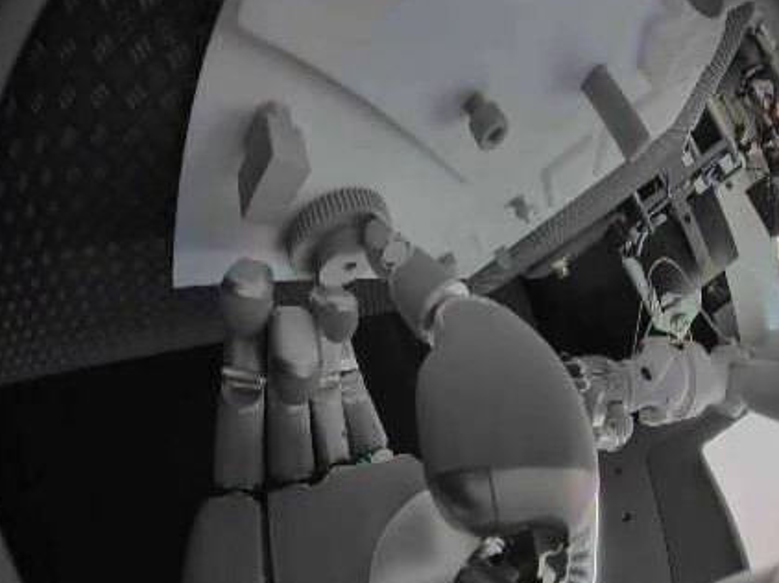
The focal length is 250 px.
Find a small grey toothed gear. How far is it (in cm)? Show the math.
Location: (349, 205)
Edges: (288, 252), (376, 194)
Size in the image = √((376 - 288)² + (252 - 194)²) = 105 px
Real size ≈ 4.7 cm
Depth = focal length × real size / size in the image = 250 × 4.7 / 105 = 11.2 cm
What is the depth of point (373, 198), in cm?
11.6
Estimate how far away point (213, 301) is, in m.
0.14
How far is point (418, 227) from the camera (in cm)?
17.7
